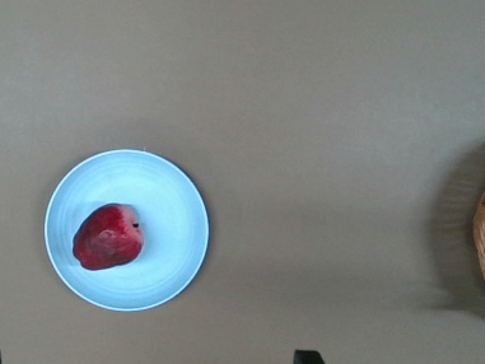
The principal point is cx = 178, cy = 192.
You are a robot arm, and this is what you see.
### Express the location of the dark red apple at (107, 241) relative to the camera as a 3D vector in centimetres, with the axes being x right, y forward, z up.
[-8.0, 55.9, -5.5]

